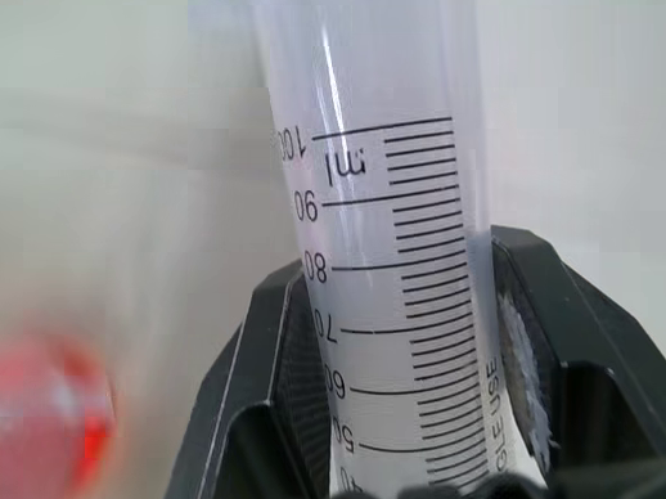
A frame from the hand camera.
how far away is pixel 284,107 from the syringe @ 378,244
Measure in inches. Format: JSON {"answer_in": 1.1}
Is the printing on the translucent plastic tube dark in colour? Yes, its markings are printed in black.
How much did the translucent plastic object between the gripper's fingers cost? The photo can't tell us what it cost.
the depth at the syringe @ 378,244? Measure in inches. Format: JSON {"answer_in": 3.0}
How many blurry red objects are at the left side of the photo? One
